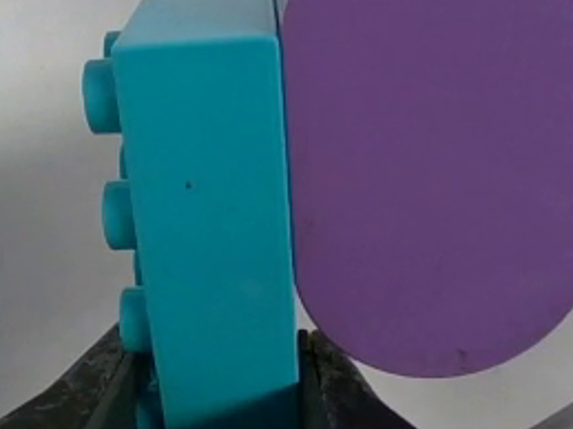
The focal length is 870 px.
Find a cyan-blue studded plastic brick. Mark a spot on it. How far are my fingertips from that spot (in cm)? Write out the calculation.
Where the fingertips would meet: at (226, 347), depth ≈ 14.9 cm
Cyan-blue studded plastic brick: at (189, 85), depth ≈ 10.1 cm
Ahead = object depth − fingertip depth = 10.1 − 14.9 = -4.8 cm
Right of the fingertips ≈ -0.3 cm
Down from the fingertips ≈ -3.6 cm
Straight-line distance = √(ahead² + right² + down²) = √((-4.8)² + (-0.3)² + (-3.6)²) = 6.0 cm
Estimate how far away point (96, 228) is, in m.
0.27
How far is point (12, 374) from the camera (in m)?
0.26
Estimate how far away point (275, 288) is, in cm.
11.3
